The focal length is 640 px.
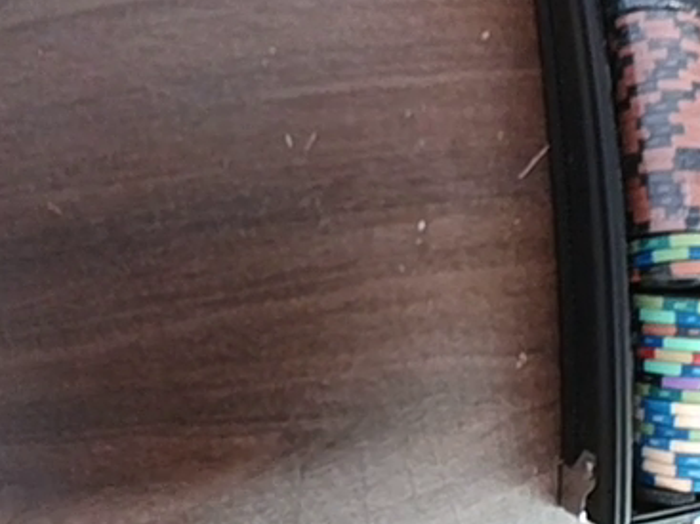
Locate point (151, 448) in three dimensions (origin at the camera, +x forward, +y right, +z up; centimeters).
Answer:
(15.8, -5.2, -4.8)

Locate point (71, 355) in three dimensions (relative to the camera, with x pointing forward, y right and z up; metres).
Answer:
(0.157, -0.073, -0.024)

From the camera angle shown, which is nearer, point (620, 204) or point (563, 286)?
point (620, 204)

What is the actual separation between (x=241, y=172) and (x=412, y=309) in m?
0.06

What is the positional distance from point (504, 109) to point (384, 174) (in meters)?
0.05

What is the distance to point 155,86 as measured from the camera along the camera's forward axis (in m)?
0.17

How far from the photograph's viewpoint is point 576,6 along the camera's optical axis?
0.18m

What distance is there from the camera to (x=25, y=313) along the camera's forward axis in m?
0.16

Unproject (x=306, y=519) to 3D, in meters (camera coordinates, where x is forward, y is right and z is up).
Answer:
(0.164, -0.012, -0.069)

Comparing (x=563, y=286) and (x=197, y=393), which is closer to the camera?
(x=197, y=393)

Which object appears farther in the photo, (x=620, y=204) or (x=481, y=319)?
(x=481, y=319)

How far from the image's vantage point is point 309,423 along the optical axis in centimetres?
16.8

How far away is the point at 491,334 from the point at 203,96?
108mm

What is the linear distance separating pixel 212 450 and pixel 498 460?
0.08 m

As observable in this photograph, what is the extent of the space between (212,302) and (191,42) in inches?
2.98

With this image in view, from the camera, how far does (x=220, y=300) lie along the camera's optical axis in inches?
6.63

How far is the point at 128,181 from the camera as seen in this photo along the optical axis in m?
0.17

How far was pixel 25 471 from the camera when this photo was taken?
149mm

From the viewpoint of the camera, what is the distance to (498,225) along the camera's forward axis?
0.19m

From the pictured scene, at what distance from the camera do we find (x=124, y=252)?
0.539ft

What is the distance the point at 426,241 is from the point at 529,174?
42 mm
